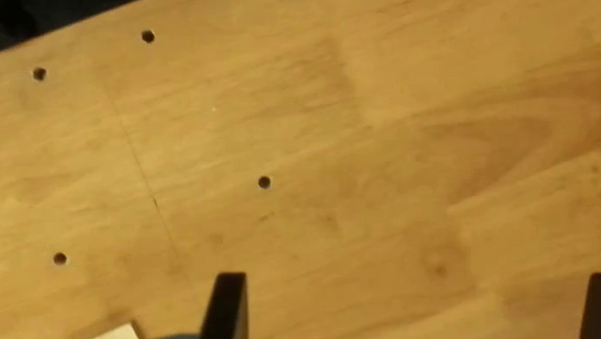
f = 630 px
What distance separates the spot at pixel column 286, row 128 from the camera in m? -> Approx. 0.462 meters.
Depth estimate for the spot at pixel column 78, row 257, please. [m] -> Approx. 0.459 meters.
distance the spot at pixel column 78, row 257 and the spot at pixel column 286, row 128
[m] -> Approx. 0.178 meters.
How far does the spot at pixel column 397, row 251 lie from the point of view of this shot in m? -> Approx. 0.470 meters.
